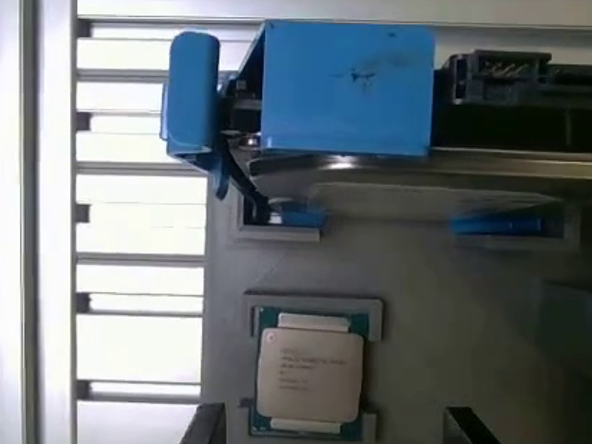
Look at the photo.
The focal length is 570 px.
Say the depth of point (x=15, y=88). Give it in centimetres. 24.6
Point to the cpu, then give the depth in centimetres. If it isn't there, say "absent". (x=310, y=371), 22.6 centimetres
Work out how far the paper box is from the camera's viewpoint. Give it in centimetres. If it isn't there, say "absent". absent
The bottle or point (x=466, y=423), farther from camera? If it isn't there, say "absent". absent
